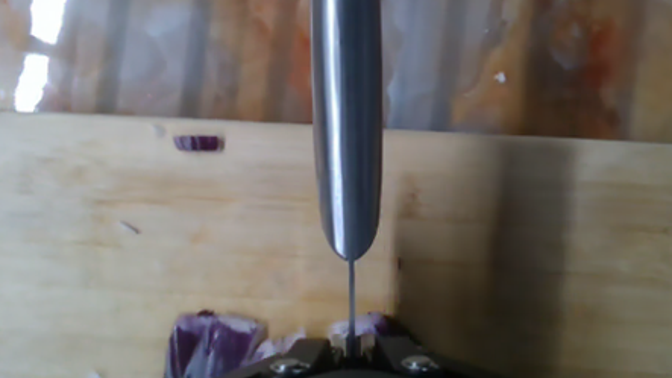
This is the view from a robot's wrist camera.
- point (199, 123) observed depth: 12.1 inches
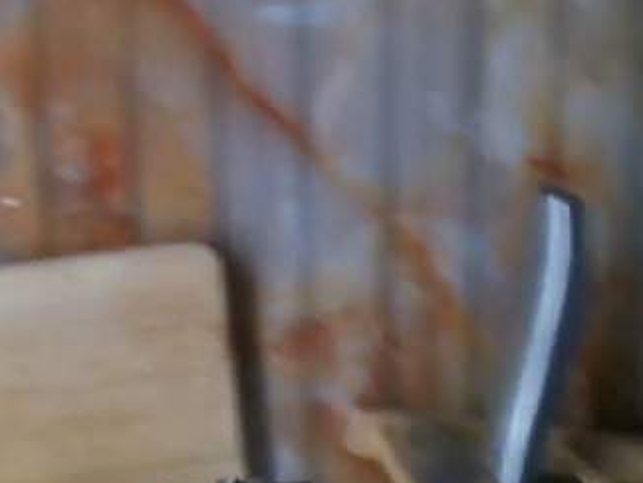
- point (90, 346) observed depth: 15.6 inches
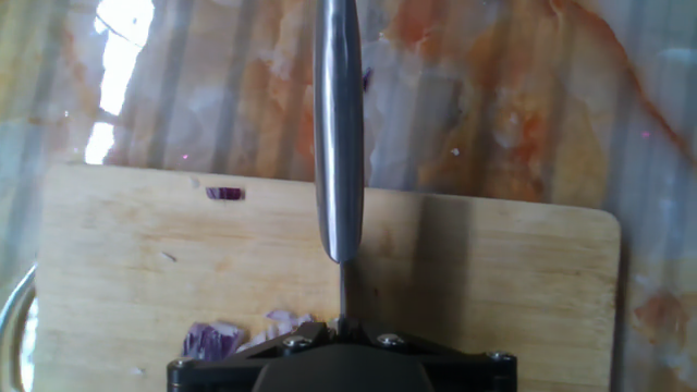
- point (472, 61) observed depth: 12.0 inches
